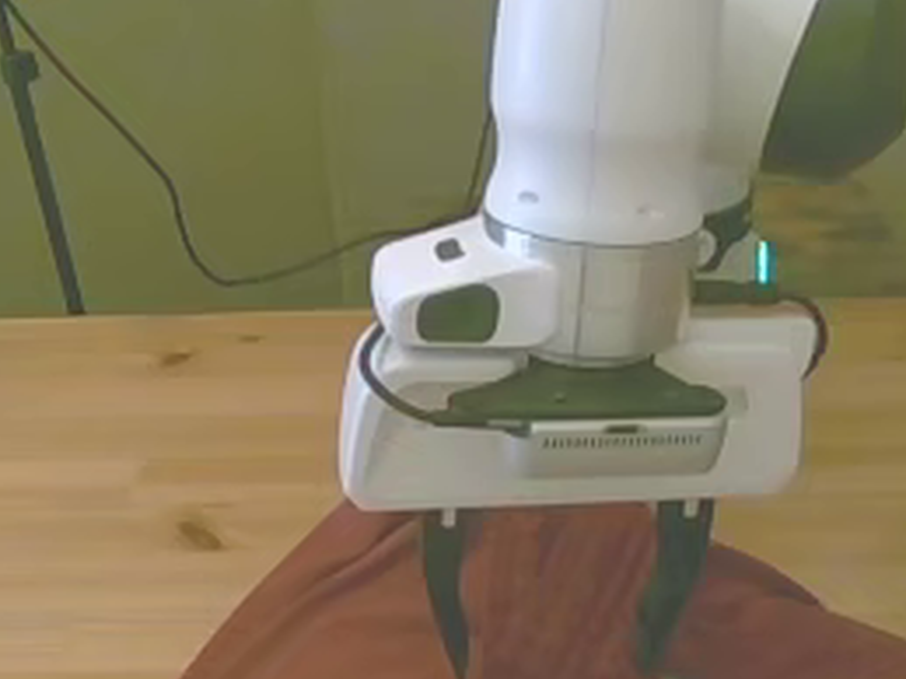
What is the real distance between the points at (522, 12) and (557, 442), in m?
0.179
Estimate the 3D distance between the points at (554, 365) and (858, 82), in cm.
16.9
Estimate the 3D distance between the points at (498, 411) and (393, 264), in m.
0.075
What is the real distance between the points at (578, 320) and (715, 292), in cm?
7.7
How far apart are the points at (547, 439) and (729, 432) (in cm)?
8.0
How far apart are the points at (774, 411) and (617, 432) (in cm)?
7.0
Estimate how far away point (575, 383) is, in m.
0.569
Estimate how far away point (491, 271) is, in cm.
52.7
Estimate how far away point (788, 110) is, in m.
0.563
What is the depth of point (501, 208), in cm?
53.1
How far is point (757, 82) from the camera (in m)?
0.560
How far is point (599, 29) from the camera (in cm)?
48.2
